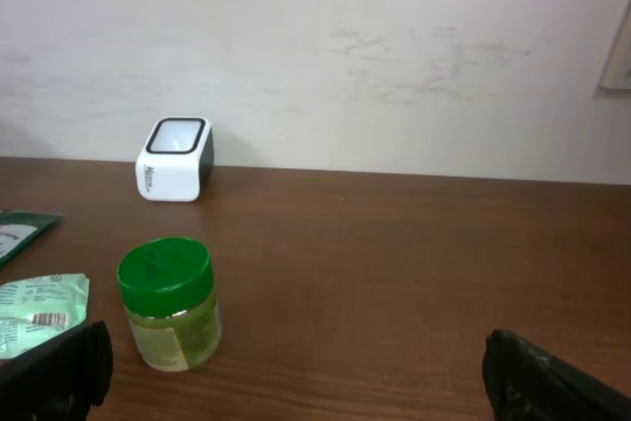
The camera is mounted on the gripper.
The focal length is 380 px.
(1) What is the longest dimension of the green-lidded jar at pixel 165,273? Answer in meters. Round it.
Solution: 0.10
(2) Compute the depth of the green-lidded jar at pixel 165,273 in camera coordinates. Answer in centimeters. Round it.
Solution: 26
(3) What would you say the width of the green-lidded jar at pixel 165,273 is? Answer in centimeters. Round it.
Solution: 6
